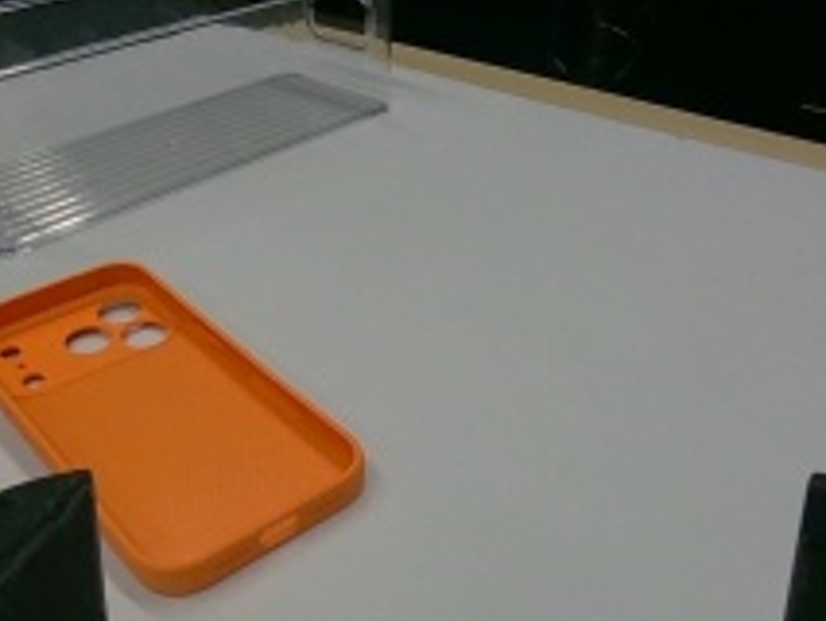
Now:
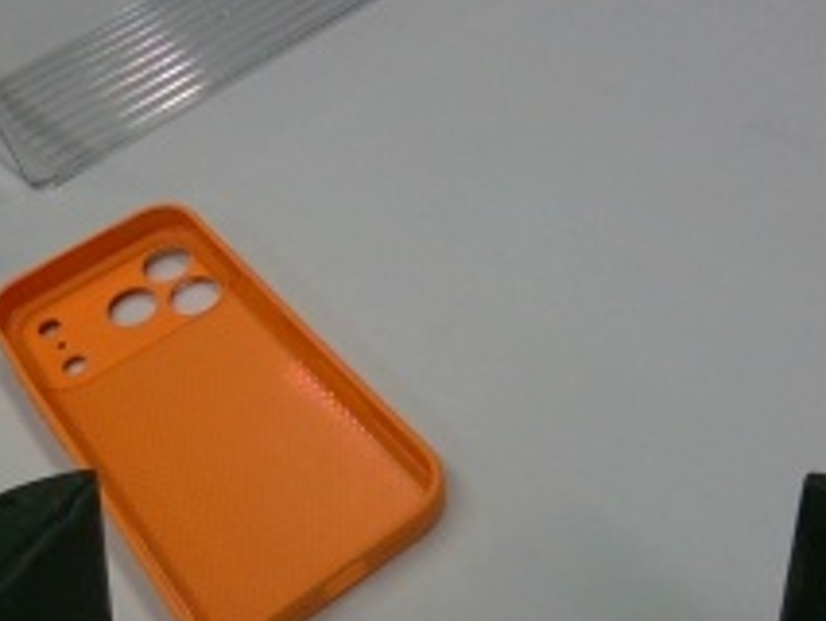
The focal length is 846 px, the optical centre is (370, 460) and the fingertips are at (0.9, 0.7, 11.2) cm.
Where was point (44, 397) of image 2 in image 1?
[8, 401]
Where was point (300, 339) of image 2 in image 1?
[242, 364]
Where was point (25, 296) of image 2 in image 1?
out of view
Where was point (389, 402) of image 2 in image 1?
[317, 412]
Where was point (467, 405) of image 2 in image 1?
[384, 414]
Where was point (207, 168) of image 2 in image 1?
[159, 247]
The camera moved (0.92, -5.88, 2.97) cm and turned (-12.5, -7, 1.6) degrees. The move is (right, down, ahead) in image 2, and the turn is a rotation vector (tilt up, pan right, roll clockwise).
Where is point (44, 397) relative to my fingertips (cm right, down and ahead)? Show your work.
Same point in image 1: (8, 401)
Lens distortion: small
With the camera's turn undone = (8, 401) rotated by (12.5, 7, -1.6) degrees = (110, 225)
Disparity in y = 225 - 397 = -172 px
Pixels from centre = 225 - 460 = -235 px
Depth = (focal length * move down - pixels from centre * move ahead) / disparity = (846 * (-5.88) - (-235) * 2.97) / (-172) = (-4974.48 - (-697.95)) / (-172) = -4276.53 / (-172) = 24.9 cm
Right of the camera = (x - centre x) * depth / focal length = (44 - 370) * 24.9 / 846 = -9.6 cm
Down from the camera = (y - centre y) * depth / focal length = (397 - 460) * 24.9 / 846 = -1.9 cm
Offset = (right, down, depth) - fingertips = (-9.6, -1.9, 24.9) - (0.9, 0.7, 11.2) = (-10.5, -2.6, 13.7) cm
Between the fingers? no
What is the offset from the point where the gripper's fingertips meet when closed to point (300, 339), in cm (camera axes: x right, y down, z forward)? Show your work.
Same point in image 1: (242, 364)
Lens distortion: small
With the camera's turn undone = (242, 364) rotated by (12.5, 7, -1.6) degrees = (338, 174)
Disparity in y = 174 - 339 = -165 px
Pixels from centre = 174 - 460 = -286 px
Depth = (focal length * move down - pixels from centre * move ahead) / disparity = (846 * (-5.88) - (-286) * 2.97) / (-165) = (-4974.48 - (-849.42)) / (-165) = -4125.06 / (-165) = 25.0 cm
Right of the camera = (x - centre x) * depth / focal length = (300 - 370) * 25.0 / 846 = -2.1 cm
Down from the camera = (y - centre y) * depth / focal length = (339 - 460) * 25.0 / 846 = -3.6 cm
Offset = (right, down, depth) - fingertips = (-2.1, -3.6, 25.0) - (0.9, 0.7, 11.2) = (-3.0, -4.3, 13.8) cm
Between the fingers? no
